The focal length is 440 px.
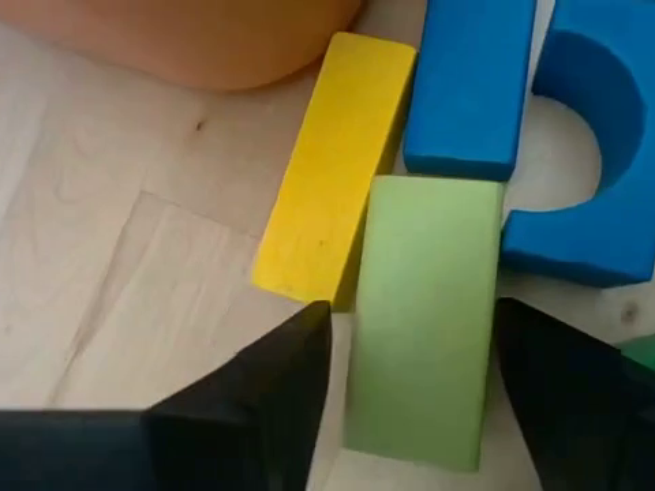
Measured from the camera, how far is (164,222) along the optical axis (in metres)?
0.148

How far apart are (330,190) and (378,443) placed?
61 millimetres

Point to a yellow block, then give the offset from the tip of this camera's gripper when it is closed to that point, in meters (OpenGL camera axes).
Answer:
[336, 164], offset (-0.019, 0.041, -0.007)

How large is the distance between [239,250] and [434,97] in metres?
0.073

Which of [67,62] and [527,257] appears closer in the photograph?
[527,257]

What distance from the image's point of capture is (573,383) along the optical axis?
0.068m

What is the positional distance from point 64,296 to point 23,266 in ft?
0.068

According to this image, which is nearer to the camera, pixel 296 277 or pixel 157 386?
pixel 296 277

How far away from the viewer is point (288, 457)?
0.072 m

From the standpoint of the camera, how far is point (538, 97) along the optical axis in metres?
0.120

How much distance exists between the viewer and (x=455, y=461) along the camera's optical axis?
0.086 meters

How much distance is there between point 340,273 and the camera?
110mm

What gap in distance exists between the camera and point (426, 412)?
88 mm

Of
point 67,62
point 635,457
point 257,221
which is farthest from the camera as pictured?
point 67,62

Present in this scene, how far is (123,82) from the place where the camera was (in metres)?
0.163

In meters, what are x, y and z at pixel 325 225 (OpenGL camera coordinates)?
(0.000, 0.005, -0.113)

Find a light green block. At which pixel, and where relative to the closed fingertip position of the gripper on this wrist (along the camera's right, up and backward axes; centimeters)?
(416,328), offset (-0.3, 0.3, 1.6)

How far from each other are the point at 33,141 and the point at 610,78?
0.185m

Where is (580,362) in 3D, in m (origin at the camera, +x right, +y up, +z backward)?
(0.041, -0.019, -0.067)
